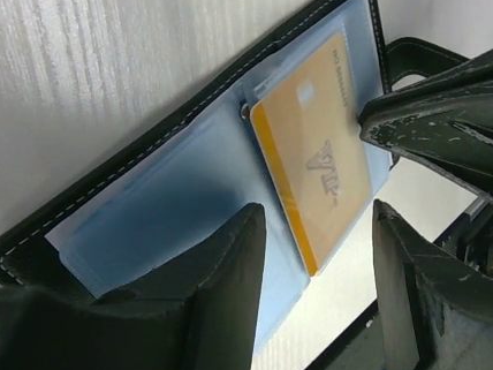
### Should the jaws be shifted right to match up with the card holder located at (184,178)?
no

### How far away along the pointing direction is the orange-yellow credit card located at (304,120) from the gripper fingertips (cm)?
3.2 cm

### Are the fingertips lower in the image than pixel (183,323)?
no

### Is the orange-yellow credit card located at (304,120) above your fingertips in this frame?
yes

